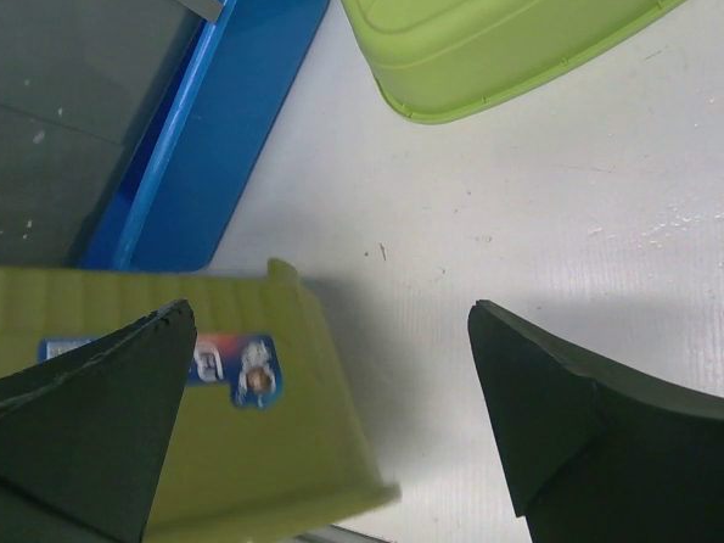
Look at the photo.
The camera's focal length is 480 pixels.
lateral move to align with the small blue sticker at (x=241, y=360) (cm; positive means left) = +5.5
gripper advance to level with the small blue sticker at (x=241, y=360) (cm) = 4.9
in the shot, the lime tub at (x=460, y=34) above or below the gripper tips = above
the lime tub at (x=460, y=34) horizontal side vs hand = right
